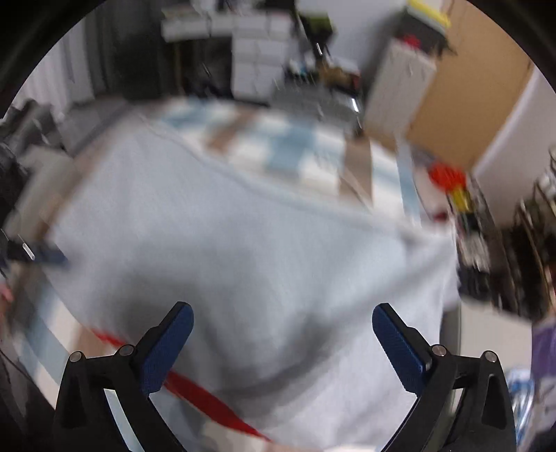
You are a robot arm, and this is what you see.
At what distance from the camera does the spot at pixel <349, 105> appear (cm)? 76.7 centimetres.
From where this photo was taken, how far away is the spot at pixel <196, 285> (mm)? 183 millimetres.
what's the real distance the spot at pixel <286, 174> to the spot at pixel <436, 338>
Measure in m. 0.266 metres.
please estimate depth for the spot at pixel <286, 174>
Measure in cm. 27.4 centimetres.
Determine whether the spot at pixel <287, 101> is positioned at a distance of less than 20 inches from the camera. No.
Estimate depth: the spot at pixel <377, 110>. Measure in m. 0.895 metres.
